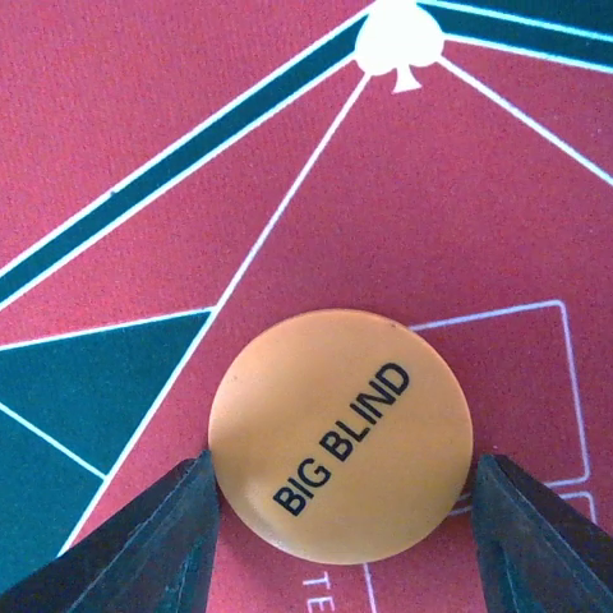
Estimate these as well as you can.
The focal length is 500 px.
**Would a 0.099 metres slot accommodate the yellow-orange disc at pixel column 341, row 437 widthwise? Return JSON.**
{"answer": true}

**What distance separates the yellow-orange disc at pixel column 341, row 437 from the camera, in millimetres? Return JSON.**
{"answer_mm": 90}

